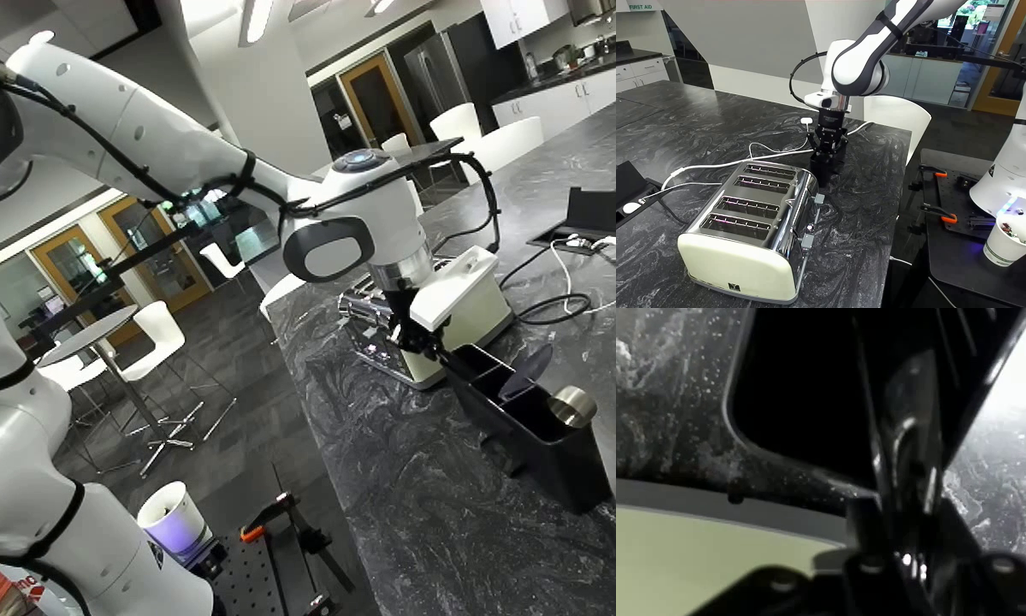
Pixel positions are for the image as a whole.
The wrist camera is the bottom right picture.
Estimate the distance that separates the spot at pixel column 728, row 437 and the black spoon at column 915, row 394.
1. 9.7 centimeters
2. 15.2 centimeters
-> 2
Let me know the depth of the spot at pixel column 973, row 459.
1. 58.1 centimeters
2. 15.5 centimeters
3. 112.4 centimeters
4. 30.0 centimeters
-> 4
Depth reading at the black spoon at column 915, row 394?
1. 38.1 centimeters
2. 16.3 centimeters
3. 10.7 centimeters
4. 25.0 centimeters
-> 2
